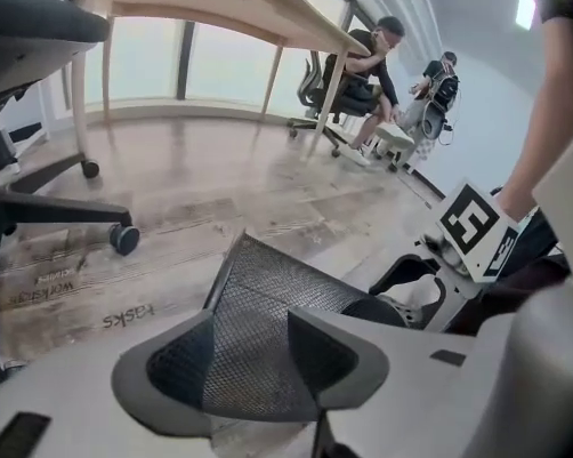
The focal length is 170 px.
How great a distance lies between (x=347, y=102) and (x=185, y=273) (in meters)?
1.558

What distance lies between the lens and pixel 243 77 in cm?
126.3

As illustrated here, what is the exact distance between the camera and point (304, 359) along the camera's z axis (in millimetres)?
79

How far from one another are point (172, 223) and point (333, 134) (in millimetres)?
1638

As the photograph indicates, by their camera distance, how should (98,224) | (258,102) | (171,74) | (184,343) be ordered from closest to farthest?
(184,343) < (98,224) < (171,74) < (258,102)

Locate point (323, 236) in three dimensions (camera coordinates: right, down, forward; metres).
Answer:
(0.125, 0.027, 0.582)

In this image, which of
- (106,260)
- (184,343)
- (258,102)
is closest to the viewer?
(184,343)

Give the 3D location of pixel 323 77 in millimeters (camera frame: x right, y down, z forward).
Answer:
(357, -1223, 1140)

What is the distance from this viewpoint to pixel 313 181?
2.831ft

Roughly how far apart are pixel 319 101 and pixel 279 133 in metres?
0.434

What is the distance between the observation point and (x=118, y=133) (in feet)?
1.869

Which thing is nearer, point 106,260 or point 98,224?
point 106,260

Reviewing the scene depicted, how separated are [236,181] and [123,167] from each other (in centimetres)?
44.5

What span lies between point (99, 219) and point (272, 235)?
0.424m

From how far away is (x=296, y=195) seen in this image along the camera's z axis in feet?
2.281

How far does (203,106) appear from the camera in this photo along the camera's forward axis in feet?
3.369

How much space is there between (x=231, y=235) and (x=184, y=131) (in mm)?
803

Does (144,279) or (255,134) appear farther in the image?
(255,134)

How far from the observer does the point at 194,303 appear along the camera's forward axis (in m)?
0.286

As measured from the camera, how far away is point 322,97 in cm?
119.8

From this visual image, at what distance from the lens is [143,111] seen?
0.762 meters

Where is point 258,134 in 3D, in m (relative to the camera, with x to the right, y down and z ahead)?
(-0.180, -0.678, 1.116)
